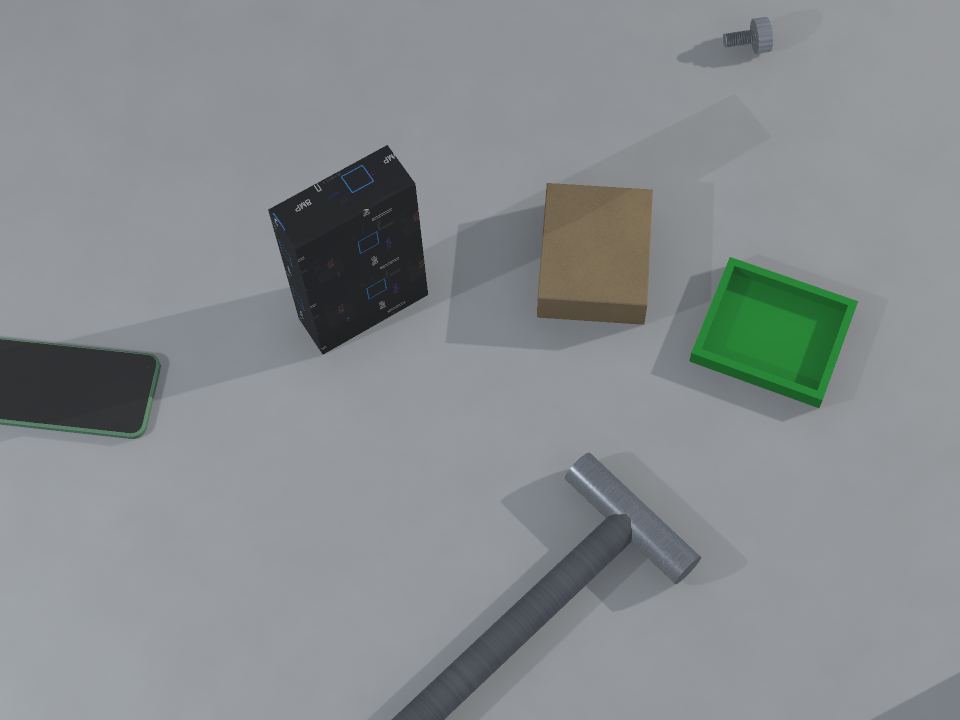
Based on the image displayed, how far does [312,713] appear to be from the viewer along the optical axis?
3.629 feet

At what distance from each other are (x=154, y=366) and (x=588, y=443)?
1.093ft

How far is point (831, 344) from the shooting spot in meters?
1.21

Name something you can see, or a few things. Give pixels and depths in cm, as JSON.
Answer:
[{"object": "bolt", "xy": [753, 36], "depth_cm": 131.7}, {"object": "hammer", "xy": [560, 585], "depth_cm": 111.5}]

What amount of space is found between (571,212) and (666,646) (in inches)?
13.34

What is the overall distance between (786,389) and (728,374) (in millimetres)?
45

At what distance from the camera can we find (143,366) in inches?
47.76

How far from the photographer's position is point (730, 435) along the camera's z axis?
46.72 inches

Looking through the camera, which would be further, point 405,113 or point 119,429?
point 405,113

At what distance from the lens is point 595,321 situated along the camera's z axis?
1.23 metres

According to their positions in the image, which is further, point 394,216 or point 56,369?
point 56,369

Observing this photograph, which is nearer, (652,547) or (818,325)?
(652,547)

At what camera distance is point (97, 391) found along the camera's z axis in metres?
1.21

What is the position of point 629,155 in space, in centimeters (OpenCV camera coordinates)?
(12.1, -16.5, 129.2)

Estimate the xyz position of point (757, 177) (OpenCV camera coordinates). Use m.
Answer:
(0.222, -0.146, 1.280)

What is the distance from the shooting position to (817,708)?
1099 millimetres

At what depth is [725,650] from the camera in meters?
1.12

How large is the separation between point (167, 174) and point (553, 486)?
0.41 meters
